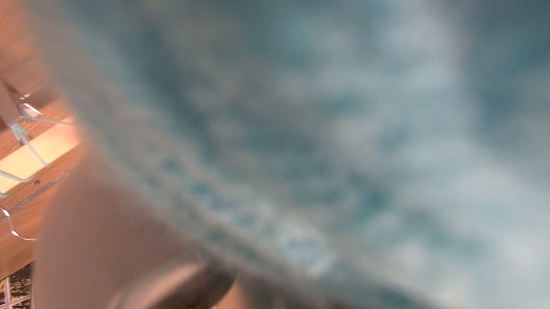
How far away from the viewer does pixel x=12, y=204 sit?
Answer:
Around 444 millimetres.
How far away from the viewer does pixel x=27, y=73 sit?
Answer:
Around 271 millimetres.
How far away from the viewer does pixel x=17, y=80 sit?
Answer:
Around 270 millimetres.
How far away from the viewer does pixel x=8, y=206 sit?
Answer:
Around 440 millimetres.
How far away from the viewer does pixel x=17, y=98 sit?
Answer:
Around 288 millimetres.
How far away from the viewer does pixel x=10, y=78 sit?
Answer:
Around 264 millimetres.
